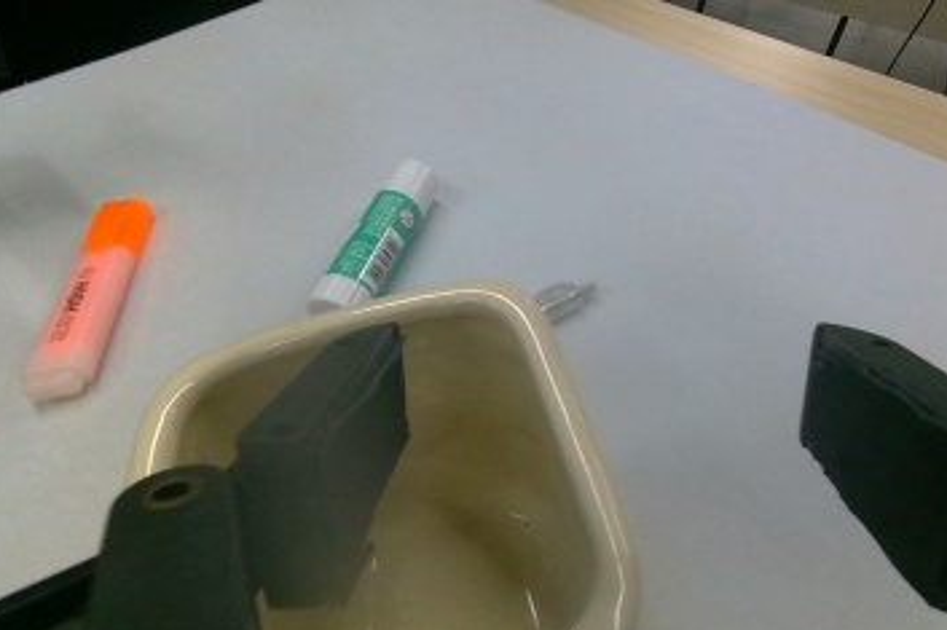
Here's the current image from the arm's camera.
**Question:** Is the marker seen at x=60, y=368 more than 60 millimeters in width?
**Answer:** No

**Question:** Please tell me the depth of the marker seen at x=60, y=368 as seen from the camera. I need it in mm. A rough figure will do.
**Answer:** 242

